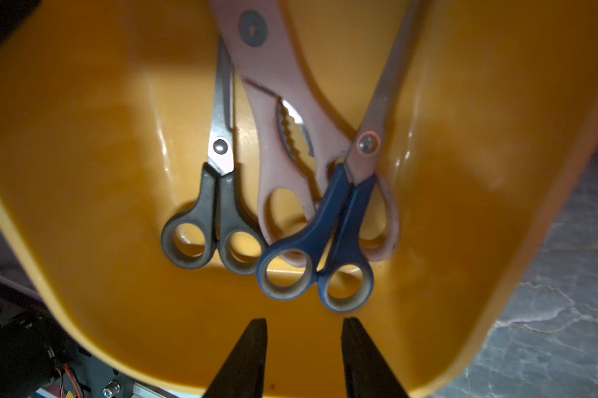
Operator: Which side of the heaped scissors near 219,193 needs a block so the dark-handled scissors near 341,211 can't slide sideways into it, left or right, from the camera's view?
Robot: right
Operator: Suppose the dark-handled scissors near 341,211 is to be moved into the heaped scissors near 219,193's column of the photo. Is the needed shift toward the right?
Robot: no
